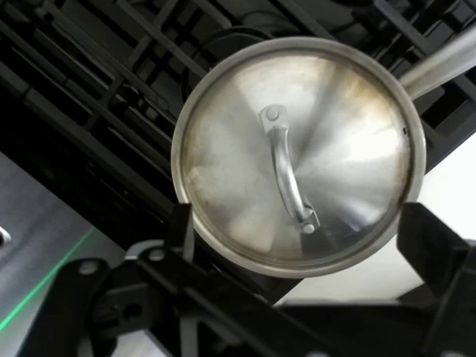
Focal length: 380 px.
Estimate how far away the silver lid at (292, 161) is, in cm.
25.7
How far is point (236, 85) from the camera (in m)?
0.262
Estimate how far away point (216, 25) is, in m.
0.383
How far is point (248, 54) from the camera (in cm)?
25.3
